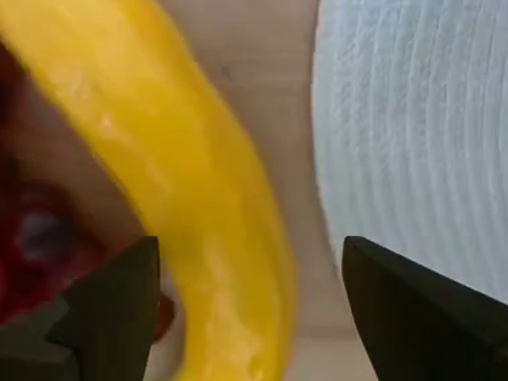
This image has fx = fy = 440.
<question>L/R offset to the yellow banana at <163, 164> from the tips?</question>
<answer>2 cm to the left.</answer>
